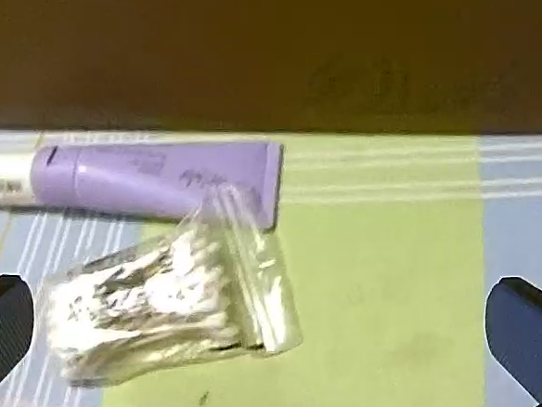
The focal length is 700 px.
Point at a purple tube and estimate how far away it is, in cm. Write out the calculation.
Pixel: (114, 179)
Endpoints: (33, 163), (278, 186)
Span in pixels = √((278 − 33)² + (186 − 163)²) = 246 px
Actual span ≈ 11.3 cm
Depth = focal length × actual span ÷ span in pixels = 700 × 11.3 ÷ 246 = 32.2 cm
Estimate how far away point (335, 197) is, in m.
0.292
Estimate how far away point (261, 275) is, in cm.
27.7
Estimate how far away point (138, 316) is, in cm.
25.7
